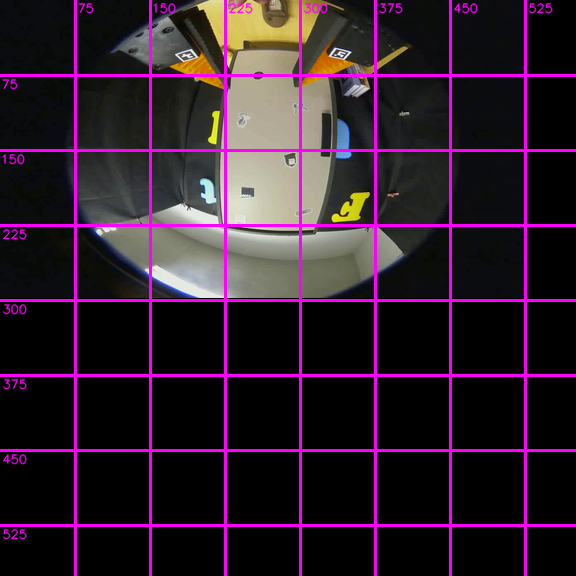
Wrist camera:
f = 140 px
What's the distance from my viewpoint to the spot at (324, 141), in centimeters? roughly 36.9 centimetres
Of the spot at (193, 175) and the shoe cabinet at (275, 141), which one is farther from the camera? the spot at (193, 175)
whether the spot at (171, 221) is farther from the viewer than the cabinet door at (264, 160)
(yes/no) yes
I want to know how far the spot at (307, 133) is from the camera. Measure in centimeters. roughly 38.5 centimetres
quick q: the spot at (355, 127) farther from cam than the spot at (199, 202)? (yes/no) no
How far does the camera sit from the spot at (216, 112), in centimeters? roughly 105.9 centimetres
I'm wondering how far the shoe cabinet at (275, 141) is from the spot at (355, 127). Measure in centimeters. roughly 77.0 centimetres
